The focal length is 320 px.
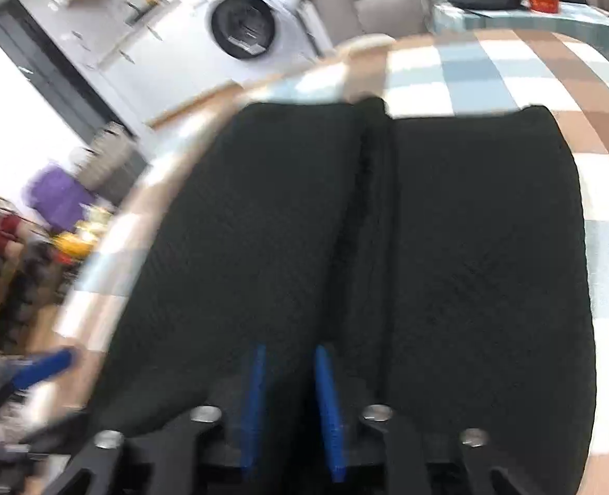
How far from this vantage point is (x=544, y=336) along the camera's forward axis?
0.116m

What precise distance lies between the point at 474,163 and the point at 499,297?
3.84 inches

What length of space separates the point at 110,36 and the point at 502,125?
10.371 ft

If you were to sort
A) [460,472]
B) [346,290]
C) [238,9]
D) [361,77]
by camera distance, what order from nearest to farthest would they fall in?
[460,472] → [346,290] → [361,77] → [238,9]

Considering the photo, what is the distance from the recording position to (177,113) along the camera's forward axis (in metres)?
2.648

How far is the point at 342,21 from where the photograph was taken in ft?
5.058

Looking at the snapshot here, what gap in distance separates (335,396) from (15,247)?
173.9 cm

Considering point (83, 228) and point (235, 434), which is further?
point (83, 228)

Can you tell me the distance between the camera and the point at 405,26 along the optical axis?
1.448 meters

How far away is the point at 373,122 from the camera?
0.791 feet

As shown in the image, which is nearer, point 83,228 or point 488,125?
point 488,125

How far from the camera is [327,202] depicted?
0.603ft

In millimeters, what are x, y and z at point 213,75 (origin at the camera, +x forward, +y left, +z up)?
(2287, 720, 1428)

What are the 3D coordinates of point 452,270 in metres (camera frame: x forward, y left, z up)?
(0.153, -0.077, -0.011)

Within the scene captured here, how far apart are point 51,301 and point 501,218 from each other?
1.685 metres

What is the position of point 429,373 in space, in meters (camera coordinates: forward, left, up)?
(0.128, -0.057, -0.055)

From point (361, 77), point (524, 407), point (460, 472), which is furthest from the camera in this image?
point (361, 77)

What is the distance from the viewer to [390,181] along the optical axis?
201mm

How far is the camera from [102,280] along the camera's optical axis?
1.123 feet

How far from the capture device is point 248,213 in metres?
0.189

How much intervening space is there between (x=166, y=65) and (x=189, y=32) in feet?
1.380

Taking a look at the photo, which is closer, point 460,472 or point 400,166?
point 460,472
